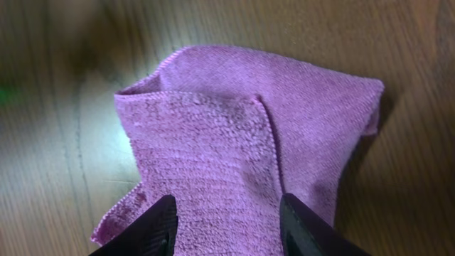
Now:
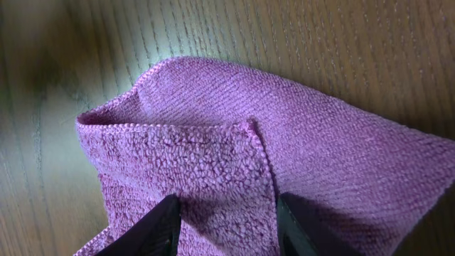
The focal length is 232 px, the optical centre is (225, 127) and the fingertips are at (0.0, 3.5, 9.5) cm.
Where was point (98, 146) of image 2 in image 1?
[140, 111]
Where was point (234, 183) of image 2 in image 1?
[244, 131]
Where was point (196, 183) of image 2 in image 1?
[215, 130]
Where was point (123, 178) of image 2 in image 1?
[154, 140]
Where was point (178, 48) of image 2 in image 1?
[195, 34]
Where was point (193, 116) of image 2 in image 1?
[204, 88]
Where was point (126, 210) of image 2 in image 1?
[156, 167]
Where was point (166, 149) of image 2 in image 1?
[195, 106]
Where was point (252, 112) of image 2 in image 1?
[248, 78]
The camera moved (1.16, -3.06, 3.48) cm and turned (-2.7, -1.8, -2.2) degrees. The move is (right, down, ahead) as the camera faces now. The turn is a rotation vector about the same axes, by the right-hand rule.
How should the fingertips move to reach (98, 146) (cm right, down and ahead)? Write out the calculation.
Match in image 1: (140, 111)
Lens distortion: small
Corrected for the turn = (140, 111) rotated by (2.7, 1.8, 2.2) degrees = (149, 97)
Shift in x = 149 - 98 = 51 px
Pixels from centre = 149 - 225 = -76 px
Depth = (focal length * move right - pixels from centre * move ahead) / shift = (232 * 1.16 - (-76) * 3.48) / 51 = (269.12 - (-264.48)) / 51 = 533.6 / 51 = 10.5 cm
Right of the camera = (x - centre x) * depth / focal length = (98 - 225) * 10.5 / 232 = -5.7 cm
Down from the camera = (y - centre y) * depth / focal length = (146 - 127) * 10.5 / 232 = 0.9 cm
From the fingertips = (right, down, depth) - fingertips = (-5.7, 0.9, 10.5) - (0.0, 3.5, 9.5) = (-5.7, -2.6, 1.0) cm
Between the fingers? no
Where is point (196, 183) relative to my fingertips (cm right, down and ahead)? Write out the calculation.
Match in image 1: (215, 130)
Lens distortion: small
Corrected for the turn = (215, 130) rotated by (2.7, 1.8, 2.2) degrees = (222, 119)
Shift in y = 119 - 183 = -64 px
Pixels from centre = 119 - 127 = -8 px
Depth = (focal length * move down - pixels from centre * move ahead) / shift = (232 * (-3.06) - (-8) * 3.48) / (-64) = (-709.92 - (-27.84)) / (-64) = -682.08 / (-64) = 10.7 cm
Right of the camera = (x - centre x) * depth / focal length = (196 - 225) * 10.7 / 232 = -1.3 cm
Down from the camera = (y - centre y) * depth / focal length = (183 - 127) * 10.7 / 232 = 2.6 cm
From the fingertips = (right, down, depth) - fingertips = (-1.3, 2.6, 10.7) - (0.0, 3.5, 9.5) = (-1.3, -0.9, 1.2) cm
Between the fingers? maybe
